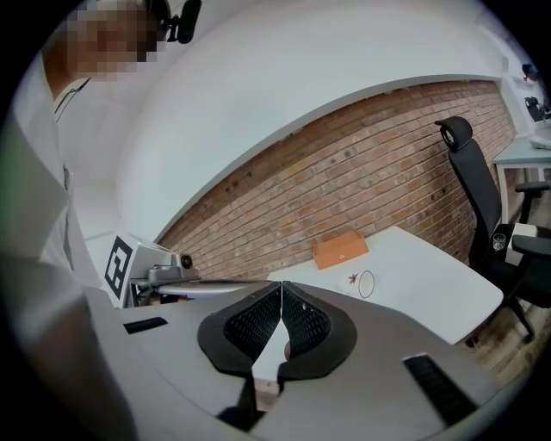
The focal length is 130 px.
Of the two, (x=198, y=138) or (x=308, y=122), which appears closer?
(x=308, y=122)

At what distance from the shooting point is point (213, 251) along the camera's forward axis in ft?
3.179

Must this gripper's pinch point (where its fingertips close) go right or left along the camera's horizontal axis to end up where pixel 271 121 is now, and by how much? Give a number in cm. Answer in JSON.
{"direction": "left", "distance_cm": 3.1}

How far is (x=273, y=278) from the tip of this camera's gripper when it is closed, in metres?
0.709

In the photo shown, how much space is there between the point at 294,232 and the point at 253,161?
0.494m

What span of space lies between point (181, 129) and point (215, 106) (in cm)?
33.0

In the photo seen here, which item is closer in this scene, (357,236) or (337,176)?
(357,236)

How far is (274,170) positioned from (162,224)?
3.596ft

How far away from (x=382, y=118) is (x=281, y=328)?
106.6cm

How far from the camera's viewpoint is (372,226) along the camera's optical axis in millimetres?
611

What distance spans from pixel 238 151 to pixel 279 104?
0.305m

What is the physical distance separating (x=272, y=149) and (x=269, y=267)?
29.12 inches

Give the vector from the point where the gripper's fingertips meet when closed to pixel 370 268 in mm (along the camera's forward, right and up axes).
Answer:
(305, 348, -130)

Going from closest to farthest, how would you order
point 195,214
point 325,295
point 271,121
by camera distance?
point 325,295 → point 271,121 → point 195,214

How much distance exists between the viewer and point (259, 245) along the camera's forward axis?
0.827 m

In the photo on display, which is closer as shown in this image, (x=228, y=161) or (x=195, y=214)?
(x=228, y=161)

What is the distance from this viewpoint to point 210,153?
649 millimetres

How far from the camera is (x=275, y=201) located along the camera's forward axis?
74.5cm

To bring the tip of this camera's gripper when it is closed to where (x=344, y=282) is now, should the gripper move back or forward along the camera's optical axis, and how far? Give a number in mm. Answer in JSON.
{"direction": "forward", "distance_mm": 238}

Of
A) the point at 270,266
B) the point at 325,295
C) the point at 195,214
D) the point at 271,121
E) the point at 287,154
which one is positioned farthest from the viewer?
the point at 195,214

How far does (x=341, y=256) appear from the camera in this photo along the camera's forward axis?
54.5 cm

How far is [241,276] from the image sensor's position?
0.930 metres

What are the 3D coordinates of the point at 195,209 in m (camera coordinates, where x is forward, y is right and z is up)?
(0.957, -0.697, 0.080)

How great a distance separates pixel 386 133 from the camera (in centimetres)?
49.5

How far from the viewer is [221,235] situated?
0.911 metres

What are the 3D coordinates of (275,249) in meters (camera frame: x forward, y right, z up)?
(0.801, -0.028, -0.188)

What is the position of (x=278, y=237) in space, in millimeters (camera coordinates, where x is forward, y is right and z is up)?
(778, -7, -108)
